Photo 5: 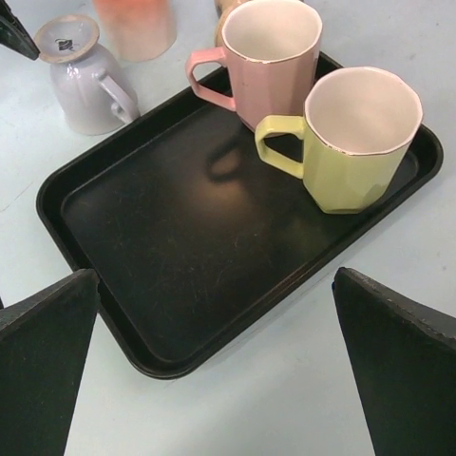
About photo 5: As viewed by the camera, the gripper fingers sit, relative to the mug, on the left.
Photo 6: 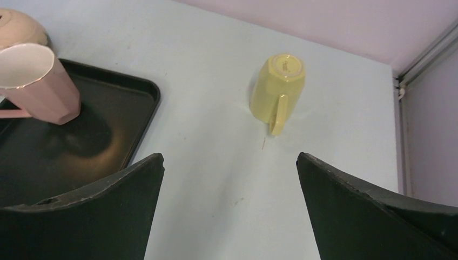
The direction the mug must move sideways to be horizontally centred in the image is right.
